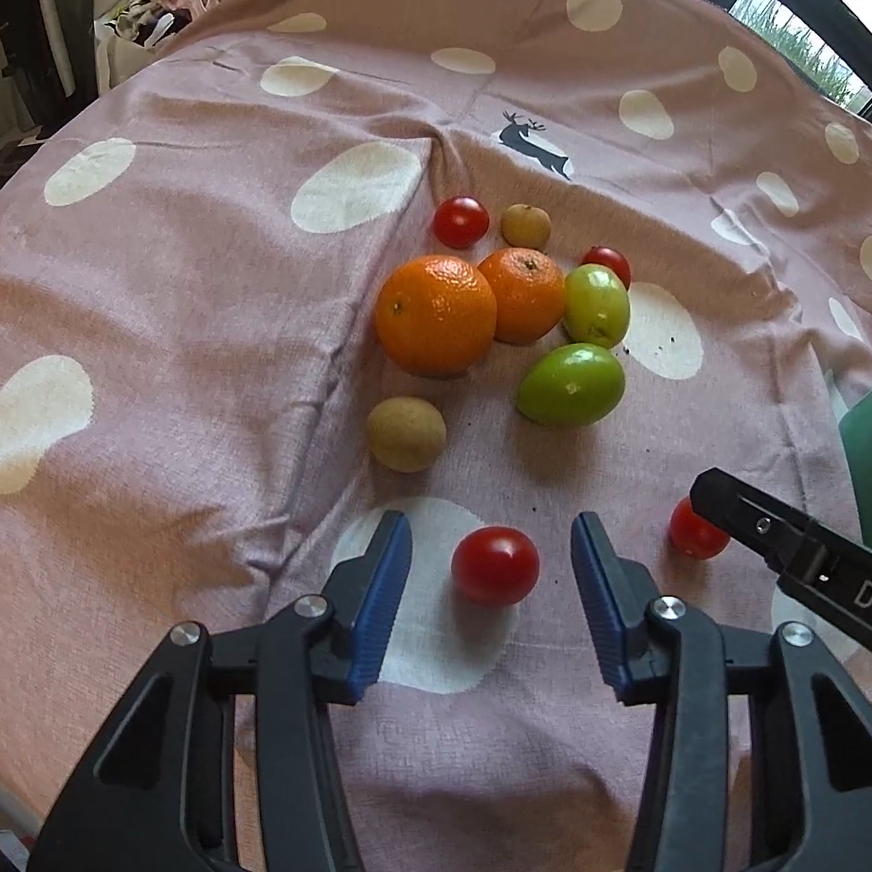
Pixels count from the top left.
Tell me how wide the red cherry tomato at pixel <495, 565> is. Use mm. My estimate is 27 mm.
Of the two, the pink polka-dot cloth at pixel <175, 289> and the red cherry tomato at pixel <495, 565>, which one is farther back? Looks like the pink polka-dot cloth.
